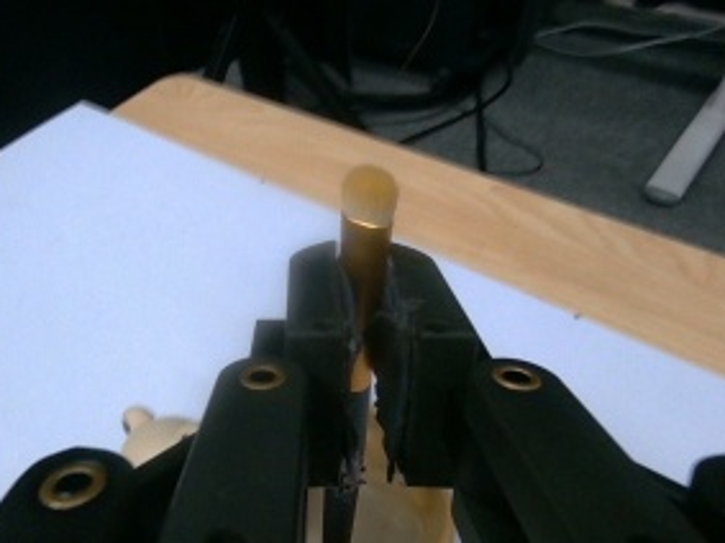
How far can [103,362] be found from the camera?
10.41 inches

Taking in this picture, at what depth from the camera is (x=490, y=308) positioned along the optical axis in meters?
0.28

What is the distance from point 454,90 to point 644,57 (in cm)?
55.4

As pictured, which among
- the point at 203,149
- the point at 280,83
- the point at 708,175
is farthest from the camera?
the point at 280,83

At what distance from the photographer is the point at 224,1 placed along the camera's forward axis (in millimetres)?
1271

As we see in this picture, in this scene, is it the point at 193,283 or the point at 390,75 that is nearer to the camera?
the point at 193,283

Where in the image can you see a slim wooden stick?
[367,221]

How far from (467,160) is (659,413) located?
115.8 cm

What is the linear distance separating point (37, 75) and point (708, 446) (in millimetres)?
1132

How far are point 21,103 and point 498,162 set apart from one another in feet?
3.35

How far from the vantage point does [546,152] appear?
1360 mm

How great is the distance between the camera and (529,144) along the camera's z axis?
1383mm

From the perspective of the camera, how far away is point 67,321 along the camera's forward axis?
282 millimetres

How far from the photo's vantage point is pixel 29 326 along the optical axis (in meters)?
0.28

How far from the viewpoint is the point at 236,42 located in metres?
1.32

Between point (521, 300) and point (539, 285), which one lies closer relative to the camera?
point (521, 300)

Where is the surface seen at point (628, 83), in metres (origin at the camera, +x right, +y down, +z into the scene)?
(0.695, -0.497, 1.540)

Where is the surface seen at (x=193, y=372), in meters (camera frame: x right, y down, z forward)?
(-0.081, 0.049, 0.260)
